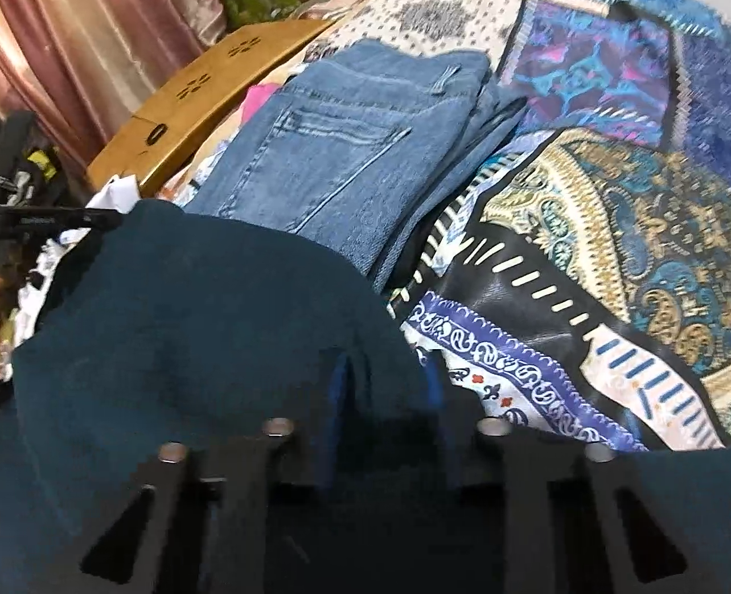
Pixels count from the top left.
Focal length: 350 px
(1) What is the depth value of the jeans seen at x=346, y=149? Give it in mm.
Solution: Roughly 222 mm.
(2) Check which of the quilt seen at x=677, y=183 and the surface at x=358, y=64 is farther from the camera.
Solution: The surface at x=358, y=64 is deeper.
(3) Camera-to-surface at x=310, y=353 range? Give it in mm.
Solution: Its depth is about 131 mm.
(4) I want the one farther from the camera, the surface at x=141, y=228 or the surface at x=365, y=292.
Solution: It's the surface at x=141, y=228.
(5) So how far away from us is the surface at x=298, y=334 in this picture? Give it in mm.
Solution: I'd say 137 mm.
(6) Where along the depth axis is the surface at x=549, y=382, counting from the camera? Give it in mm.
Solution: About 121 mm.
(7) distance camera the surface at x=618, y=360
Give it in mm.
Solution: The camera is 118 mm from the surface at x=618, y=360.
